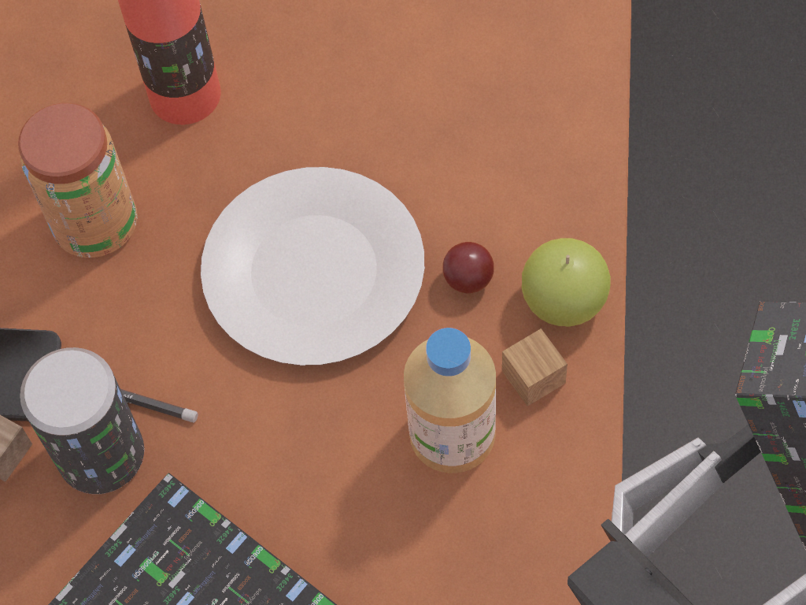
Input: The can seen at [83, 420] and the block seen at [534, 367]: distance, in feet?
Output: 1.1
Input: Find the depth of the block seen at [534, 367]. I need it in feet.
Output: 4.2
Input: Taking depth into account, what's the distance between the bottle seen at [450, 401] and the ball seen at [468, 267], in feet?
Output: 0.5
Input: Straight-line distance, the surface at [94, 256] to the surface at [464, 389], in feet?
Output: 1.2
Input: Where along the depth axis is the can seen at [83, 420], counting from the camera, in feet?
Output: 3.9
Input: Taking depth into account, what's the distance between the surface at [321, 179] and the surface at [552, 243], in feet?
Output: 0.7
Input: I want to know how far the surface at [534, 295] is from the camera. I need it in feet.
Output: 4.3
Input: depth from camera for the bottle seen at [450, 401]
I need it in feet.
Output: 3.9
